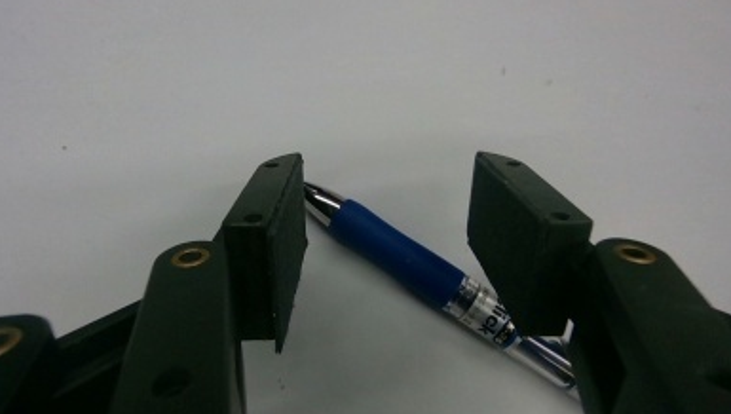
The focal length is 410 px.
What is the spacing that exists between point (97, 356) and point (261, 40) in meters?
0.124

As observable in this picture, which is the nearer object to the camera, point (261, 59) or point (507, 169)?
point (507, 169)

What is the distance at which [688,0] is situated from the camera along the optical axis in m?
0.211

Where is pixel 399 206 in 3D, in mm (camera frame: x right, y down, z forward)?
(11, 0, 130)

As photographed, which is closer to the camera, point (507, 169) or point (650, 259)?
point (650, 259)

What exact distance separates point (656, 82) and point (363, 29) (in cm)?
12.8

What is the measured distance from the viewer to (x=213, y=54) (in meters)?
0.147

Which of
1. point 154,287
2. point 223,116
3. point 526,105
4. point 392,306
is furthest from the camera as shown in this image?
point 526,105

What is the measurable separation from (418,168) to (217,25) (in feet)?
0.306

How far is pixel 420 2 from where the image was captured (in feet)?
0.586

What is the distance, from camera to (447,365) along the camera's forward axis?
4.33 inches

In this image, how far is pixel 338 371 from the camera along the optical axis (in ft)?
0.345

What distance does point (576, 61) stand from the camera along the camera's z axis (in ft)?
0.579

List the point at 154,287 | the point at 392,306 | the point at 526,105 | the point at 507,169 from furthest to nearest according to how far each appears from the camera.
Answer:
the point at 526,105 > the point at 392,306 > the point at 507,169 > the point at 154,287

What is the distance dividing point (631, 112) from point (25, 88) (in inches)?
8.60

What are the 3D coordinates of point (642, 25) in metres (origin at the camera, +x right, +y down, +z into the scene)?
(0.132, -0.086, 0.196)

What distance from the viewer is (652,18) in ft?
0.656

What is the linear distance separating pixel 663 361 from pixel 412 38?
14.8 cm

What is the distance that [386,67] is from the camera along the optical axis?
0.157m

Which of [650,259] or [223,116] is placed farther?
[223,116]

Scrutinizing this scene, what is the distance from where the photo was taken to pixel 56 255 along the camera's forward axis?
0.351 feet

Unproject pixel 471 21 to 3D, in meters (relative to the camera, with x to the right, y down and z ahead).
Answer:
(0.046, -0.080, 0.178)

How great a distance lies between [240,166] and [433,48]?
0.304 ft
